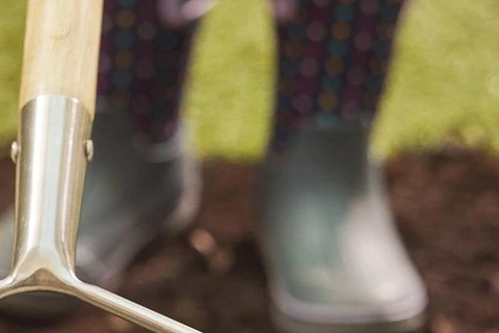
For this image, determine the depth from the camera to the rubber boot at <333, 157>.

roughly 888 millimeters

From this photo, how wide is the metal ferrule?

roughly 23 millimeters

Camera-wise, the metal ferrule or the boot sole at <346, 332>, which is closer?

the metal ferrule

